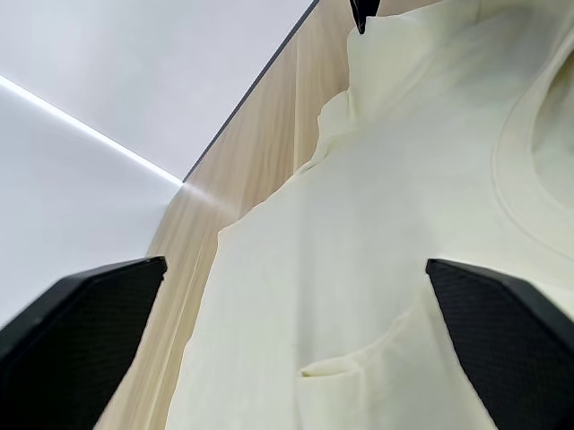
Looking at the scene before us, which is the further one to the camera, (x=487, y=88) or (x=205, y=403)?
(x=205, y=403)

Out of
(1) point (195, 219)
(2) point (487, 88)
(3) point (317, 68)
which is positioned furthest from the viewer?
(1) point (195, 219)

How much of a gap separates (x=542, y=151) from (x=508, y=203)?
0.109 ft

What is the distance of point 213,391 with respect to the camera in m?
0.258

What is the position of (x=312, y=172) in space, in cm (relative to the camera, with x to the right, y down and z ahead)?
(2.3, -6.8, 29.7)

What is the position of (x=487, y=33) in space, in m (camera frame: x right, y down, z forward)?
(0.150, -0.153, 0.205)

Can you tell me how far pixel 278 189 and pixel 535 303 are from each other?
302mm

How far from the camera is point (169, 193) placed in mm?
898

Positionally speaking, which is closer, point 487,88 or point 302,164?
point 487,88

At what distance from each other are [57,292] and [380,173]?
21.2 centimetres

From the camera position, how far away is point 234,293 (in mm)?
311

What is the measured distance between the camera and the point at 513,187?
0.476ft

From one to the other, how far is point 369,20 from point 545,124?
0.183m

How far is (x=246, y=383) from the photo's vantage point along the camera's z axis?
228 millimetres

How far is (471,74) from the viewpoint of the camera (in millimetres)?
202

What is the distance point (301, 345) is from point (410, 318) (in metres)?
0.084

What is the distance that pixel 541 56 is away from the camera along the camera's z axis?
0.542 feet

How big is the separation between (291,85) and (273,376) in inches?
18.21

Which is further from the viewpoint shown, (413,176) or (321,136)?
(321,136)

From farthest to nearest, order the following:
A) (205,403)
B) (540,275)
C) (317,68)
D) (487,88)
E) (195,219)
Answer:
(195,219) → (317,68) → (205,403) → (487,88) → (540,275)

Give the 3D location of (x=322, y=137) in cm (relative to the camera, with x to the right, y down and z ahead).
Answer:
(3.5, -10.8, 30.3)

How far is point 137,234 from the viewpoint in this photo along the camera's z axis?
795 millimetres

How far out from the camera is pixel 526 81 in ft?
0.547
